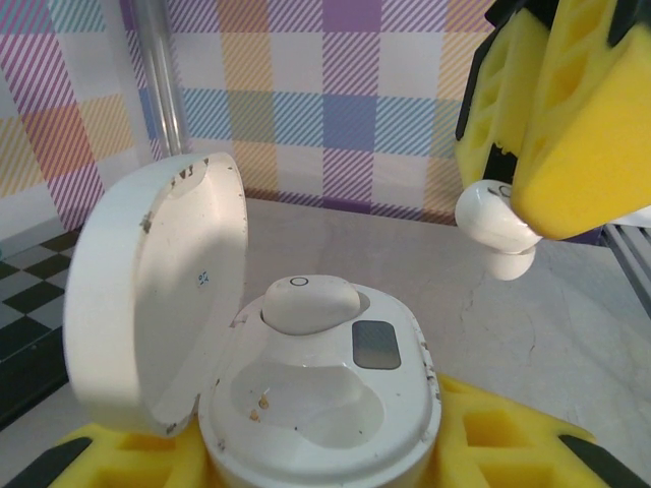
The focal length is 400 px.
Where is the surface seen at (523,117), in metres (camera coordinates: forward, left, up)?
(0.105, -0.054, 0.034)

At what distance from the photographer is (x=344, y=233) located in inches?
22.26

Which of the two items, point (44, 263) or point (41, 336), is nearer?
point (41, 336)

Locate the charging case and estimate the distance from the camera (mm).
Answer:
(402, 402), 60 mm

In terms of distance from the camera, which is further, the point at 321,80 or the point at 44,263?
the point at 321,80

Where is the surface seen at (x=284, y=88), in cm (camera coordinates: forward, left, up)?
(65.4, 5.8, 25.7)

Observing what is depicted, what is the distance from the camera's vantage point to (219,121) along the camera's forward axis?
72.1cm

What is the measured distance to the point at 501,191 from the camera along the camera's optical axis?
9.2 cm

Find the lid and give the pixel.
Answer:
[153, 295]

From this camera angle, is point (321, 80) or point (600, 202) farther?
point (321, 80)

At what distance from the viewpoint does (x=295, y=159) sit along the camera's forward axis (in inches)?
27.82

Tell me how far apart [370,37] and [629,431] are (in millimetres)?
547

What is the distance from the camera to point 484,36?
1.742ft

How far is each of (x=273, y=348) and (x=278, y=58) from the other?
2.122ft

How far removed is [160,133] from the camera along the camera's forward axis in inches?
28.79

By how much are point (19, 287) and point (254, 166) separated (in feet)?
1.43

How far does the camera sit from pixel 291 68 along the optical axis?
0.64m

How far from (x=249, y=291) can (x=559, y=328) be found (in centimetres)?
32.1

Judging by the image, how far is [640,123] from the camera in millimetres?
71
